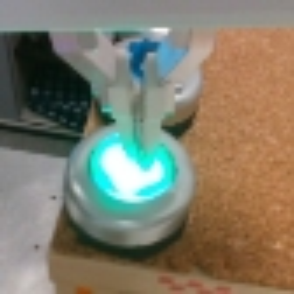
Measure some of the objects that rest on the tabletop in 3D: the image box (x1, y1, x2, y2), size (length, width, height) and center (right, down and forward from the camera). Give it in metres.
- silver round push light: [66, 126, 196, 248], [0.065, 0.059, 0.040], [-0.009, 0.024, 0.198] m

